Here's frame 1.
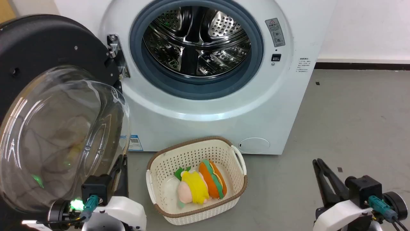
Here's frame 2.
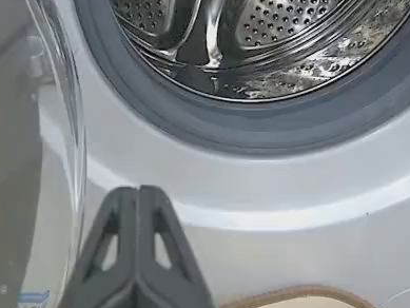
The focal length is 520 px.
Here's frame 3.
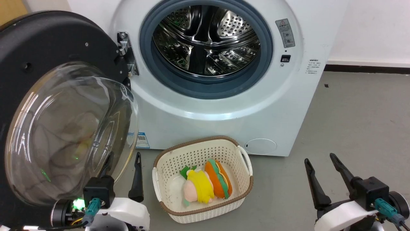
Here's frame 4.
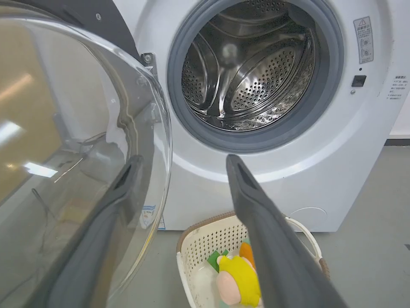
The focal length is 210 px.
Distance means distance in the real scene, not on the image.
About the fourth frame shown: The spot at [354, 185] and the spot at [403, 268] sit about 30cm from each other.
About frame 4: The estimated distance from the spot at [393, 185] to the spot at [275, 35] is 75cm.
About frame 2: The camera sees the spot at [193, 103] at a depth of 49cm.
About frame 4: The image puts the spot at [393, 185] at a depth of 86cm.
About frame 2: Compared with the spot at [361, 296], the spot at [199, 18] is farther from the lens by 21cm.
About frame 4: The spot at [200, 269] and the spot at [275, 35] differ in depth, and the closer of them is the spot at [200, 269].
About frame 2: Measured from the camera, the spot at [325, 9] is 80cm away.
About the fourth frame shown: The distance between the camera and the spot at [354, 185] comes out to 55cm.
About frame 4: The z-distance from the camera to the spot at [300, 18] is 38cm.
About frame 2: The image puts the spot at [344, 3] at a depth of 78cm.
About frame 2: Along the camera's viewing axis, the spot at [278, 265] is 57cm out.
